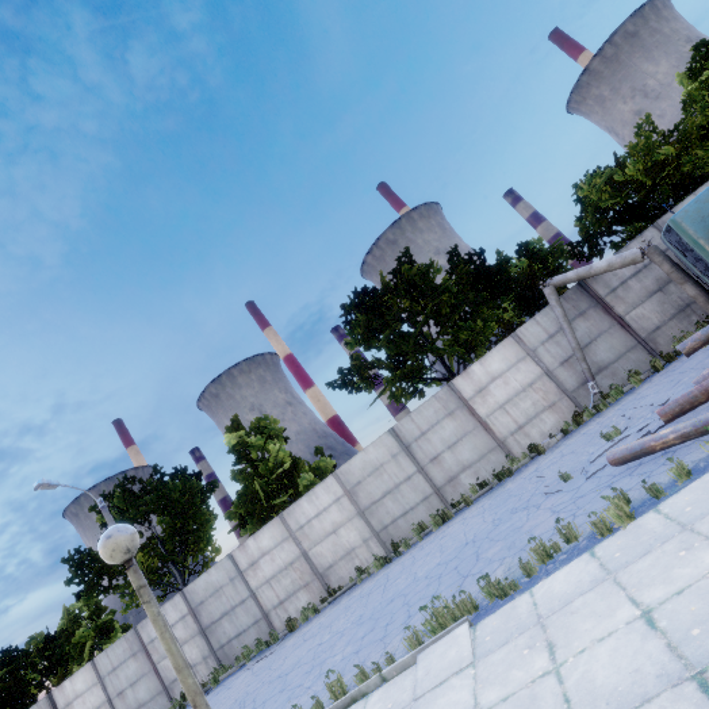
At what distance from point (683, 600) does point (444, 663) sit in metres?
3.19

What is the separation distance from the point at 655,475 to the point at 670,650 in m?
3.98

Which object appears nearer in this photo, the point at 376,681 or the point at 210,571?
the point at 376,681

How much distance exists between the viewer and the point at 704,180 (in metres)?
17.6

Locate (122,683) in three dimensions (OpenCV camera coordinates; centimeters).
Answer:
(-1028, 1458, 1848)

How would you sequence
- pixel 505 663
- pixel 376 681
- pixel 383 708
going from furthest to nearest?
pixel 376 681
pixel 383 708
pixel 505 663

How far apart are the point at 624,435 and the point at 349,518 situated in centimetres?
1044

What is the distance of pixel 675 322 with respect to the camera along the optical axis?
590 inches

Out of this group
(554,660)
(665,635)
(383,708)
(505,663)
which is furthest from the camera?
(383,708)

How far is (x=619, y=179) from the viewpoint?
57.2ft

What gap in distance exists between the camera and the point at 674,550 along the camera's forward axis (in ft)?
16.1

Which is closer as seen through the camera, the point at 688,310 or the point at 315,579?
the point at 688,310

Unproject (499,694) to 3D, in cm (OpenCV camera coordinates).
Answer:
(151, 358, 458)

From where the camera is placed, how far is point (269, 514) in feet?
62.0

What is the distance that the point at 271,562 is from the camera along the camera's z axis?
1748 cm

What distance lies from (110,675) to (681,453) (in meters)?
23.6

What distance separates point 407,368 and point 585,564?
1445 centimetres

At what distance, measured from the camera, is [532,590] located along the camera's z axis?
623 cm

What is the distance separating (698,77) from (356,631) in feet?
78.9

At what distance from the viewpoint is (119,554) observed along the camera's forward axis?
3425 mm

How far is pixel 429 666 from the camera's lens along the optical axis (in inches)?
239

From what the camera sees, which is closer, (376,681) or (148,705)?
(376,681)

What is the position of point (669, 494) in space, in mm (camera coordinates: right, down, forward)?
(4299, 1933, 6145)
